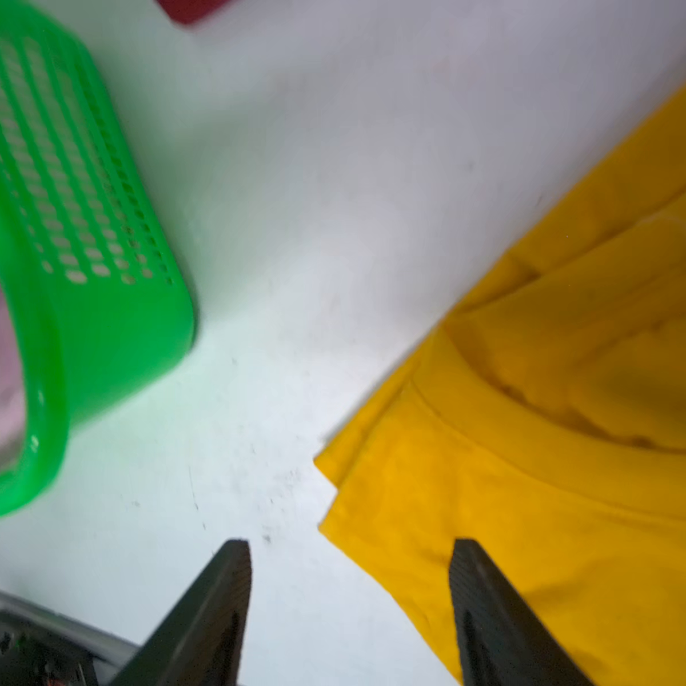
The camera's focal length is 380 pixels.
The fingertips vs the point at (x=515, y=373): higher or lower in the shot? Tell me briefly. In the shot, the fingertips appear lower than the point at (x=515, y=373).
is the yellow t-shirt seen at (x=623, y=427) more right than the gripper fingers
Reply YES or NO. YES
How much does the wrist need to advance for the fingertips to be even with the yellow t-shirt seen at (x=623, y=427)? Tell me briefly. 1.3 inches ahead.
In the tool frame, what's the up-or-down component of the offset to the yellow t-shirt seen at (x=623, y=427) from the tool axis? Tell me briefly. About 0.5 inches up.
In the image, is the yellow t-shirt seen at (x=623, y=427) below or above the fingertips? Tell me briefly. In the image, the yellow t-shirt seen at (x=623, y=427) is above the fingertips.
